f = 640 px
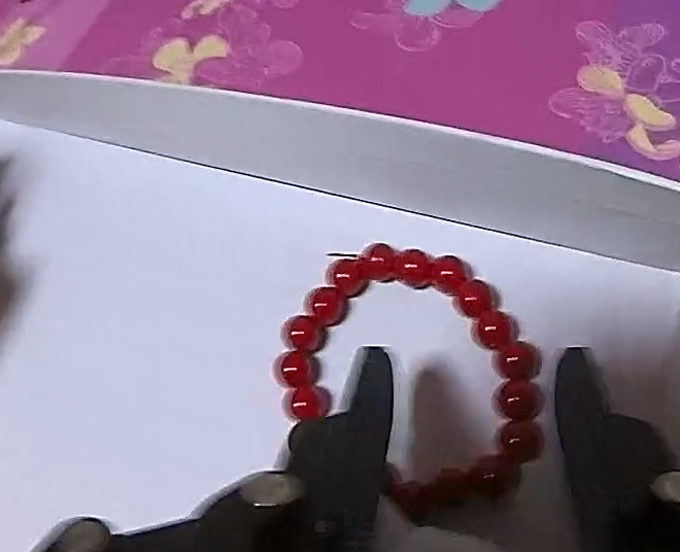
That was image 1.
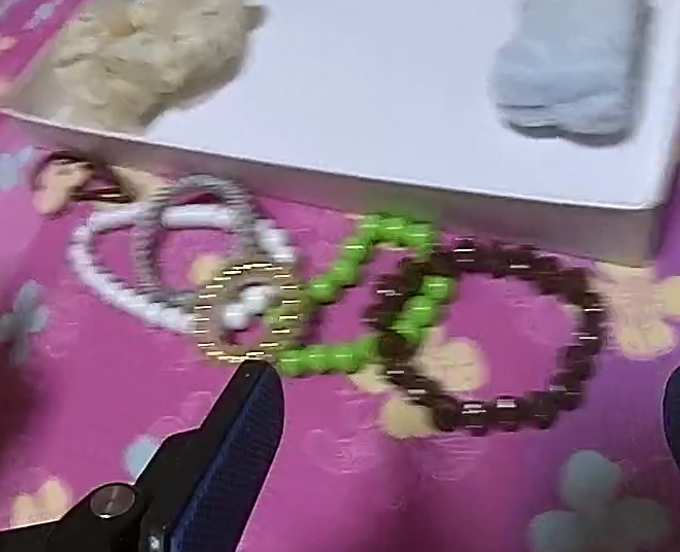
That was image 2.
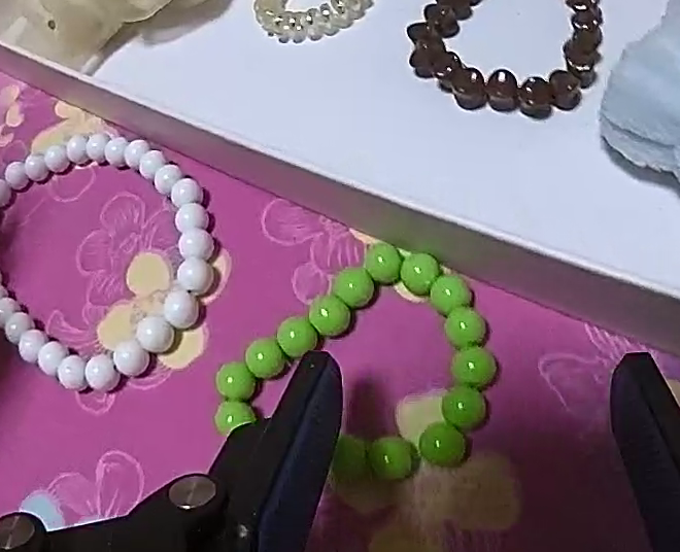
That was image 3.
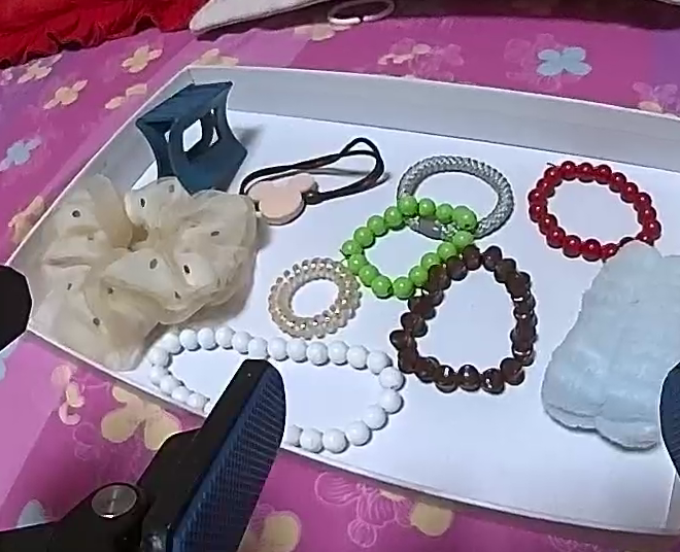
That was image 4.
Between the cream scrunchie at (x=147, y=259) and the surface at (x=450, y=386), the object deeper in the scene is the cream scrunchie at (x=147, y=259).
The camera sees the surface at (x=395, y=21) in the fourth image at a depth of 45 centimetres.
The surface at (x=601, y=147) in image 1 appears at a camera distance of 16 centimetres.
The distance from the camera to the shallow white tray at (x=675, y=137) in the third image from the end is 17 centimetres.
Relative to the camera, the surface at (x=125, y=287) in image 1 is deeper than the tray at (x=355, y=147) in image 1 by 4 centimetres.
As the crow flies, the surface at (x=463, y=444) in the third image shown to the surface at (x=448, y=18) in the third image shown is 13 centimetres.
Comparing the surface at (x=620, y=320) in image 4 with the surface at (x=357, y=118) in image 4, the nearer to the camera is the surface at (x=620, y=320) in image 4.
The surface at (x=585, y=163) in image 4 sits 30 centimetres from the camera.
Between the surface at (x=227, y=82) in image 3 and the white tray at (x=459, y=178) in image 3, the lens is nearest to the white tray at (x=459, y=178) in image 3.
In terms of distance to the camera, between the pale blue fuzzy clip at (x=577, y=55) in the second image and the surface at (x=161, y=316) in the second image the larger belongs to the surface at (x=161, y=316) in the second image.
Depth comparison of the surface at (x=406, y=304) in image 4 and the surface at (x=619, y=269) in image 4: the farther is the surface at (x=406, y=304) in image 4.
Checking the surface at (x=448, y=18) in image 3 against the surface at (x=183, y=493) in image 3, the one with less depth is the surface at (x=183, y=493) in image 3.
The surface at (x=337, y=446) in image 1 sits 9 centimetres from the camera.
